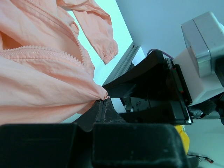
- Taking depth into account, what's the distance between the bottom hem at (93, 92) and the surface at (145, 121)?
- 6.6 centimetres
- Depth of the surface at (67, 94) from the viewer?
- 13.0 centimetres
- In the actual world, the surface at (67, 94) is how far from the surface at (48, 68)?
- 3.5 centimetres
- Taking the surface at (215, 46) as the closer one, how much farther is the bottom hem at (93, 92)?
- 3.5 centimetres
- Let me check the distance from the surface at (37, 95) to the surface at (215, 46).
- 15.3 centimetres
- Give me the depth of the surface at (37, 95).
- 12.9 centimetres
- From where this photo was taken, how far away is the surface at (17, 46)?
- 20.1 centimetres
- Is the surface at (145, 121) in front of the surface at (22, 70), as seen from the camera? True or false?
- False
